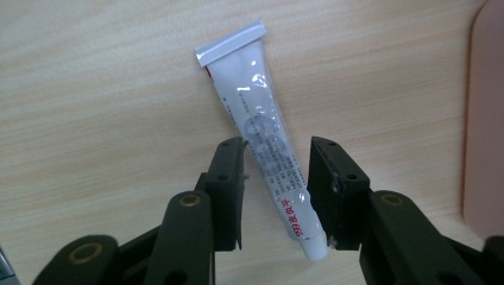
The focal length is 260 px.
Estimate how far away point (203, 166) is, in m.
0.143
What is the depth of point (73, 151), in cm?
13.3
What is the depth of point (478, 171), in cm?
14.5
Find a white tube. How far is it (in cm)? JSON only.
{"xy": [232, 58], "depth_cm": 12.4}
